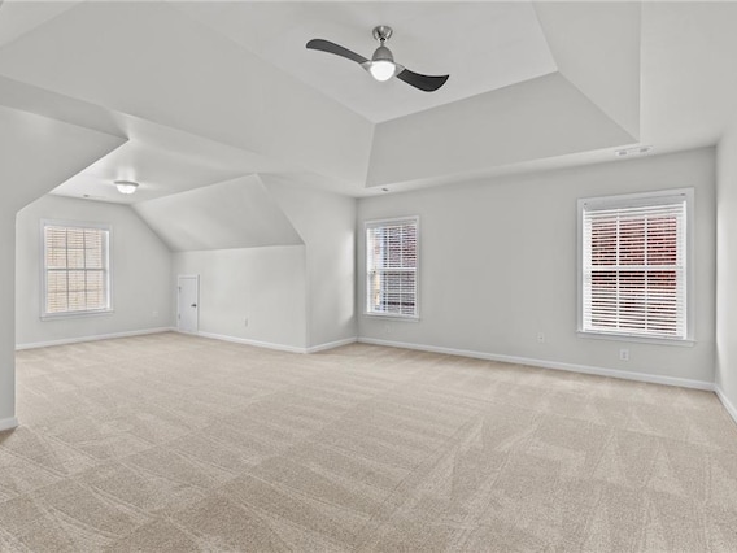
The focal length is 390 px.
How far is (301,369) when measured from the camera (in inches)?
209

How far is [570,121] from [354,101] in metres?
2.31

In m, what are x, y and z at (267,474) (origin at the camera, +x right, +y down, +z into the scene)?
(-0.66, 1.30, 2.56)

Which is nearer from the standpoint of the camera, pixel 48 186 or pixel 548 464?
pixel 548 464

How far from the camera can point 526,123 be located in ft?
14.5

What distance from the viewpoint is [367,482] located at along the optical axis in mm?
2489

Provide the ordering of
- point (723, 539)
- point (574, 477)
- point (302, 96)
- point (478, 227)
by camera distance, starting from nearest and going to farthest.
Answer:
point (723, 539), point (574, 477), point (302, 96), point (478, 227)

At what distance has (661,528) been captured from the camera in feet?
6.83

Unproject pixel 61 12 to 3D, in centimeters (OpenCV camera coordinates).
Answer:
(-190, -163, 237)

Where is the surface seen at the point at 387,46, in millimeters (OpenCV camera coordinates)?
(155, -1959, 3356)

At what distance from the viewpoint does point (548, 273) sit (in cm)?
535

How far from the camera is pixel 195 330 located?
8006 millimetres

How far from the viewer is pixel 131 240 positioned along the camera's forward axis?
7839 mm

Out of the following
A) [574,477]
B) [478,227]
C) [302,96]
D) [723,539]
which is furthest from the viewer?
[478,227]

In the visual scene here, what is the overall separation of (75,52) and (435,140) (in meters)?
3.70

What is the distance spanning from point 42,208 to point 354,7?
22.0 ft

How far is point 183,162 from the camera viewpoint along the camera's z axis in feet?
15.9

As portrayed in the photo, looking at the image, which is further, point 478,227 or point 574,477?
point 478,227

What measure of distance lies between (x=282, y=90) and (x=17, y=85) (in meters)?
2.03

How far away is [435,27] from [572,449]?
3.37 m

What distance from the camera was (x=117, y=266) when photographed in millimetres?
7607

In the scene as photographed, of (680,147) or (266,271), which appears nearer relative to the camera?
(680,147)

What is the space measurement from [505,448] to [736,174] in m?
3.16
